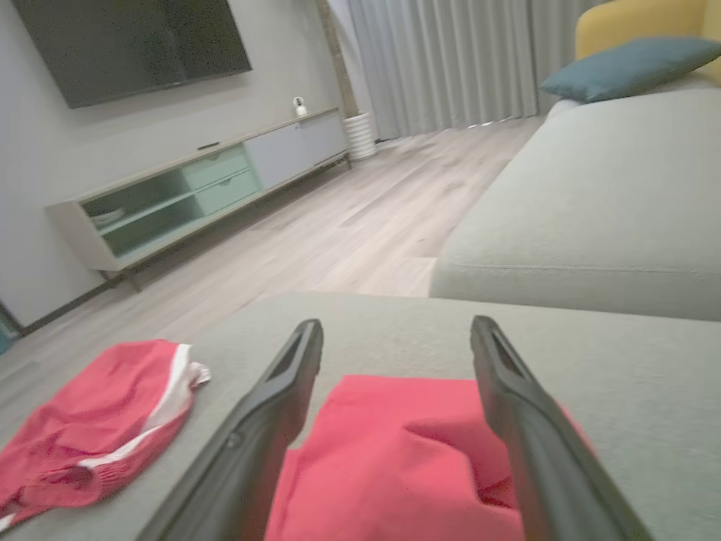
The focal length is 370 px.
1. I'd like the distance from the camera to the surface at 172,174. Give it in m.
2.15 m
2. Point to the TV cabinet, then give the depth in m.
196,195, 2.18 m
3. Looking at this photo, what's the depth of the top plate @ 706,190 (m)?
Not in view
